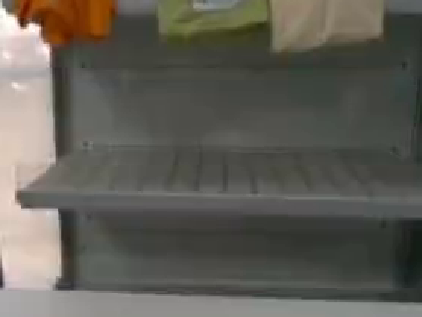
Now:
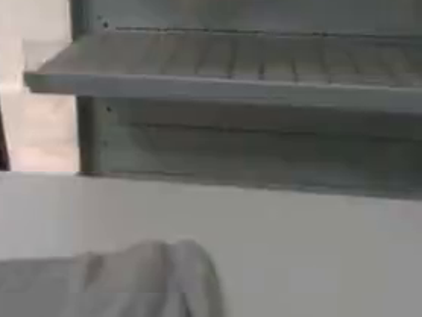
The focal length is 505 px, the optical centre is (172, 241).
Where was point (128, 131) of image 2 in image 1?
[107, 235]
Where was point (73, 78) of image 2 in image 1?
[58, 194]
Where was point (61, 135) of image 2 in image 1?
[44, 241]
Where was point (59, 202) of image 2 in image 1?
[71, 313]
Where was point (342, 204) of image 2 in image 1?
[291, 305]
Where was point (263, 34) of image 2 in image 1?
[224, 149]
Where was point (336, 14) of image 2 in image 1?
[285, 132]
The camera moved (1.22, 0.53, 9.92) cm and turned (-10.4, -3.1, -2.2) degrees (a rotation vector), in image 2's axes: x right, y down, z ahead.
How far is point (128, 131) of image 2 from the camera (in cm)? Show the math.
Match in image 1: (107, 235)
Lens distortion: small
With the camera's turn undone = (107, 235) rotated by (10.4, 3.1, 2.2) degrees = (136, 140)
Disparity in y = 140 - 131 = 9 px, too small to triangulate
Estimated depth ~ 129.2 cm
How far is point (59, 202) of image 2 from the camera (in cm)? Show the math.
Match in image 1: (71, 313)
Lens distortion: small
With the camera's turn undone = (71, 313) rotated by (10.4, 3.1, 2.2) degrees = (99, 217)
Disparity in x = 99 - 59 = 40 px
Pixels from centre = 99 - 172 = -73 px
Depth = (focal length * move right - pixels from centre * move ahead) / disparity = (505 * 1.22 - (-73) * 9.92) / 40 = (616.1 - (-724.16)) / 40 = 1340.26 / 40 = 33.5 cm
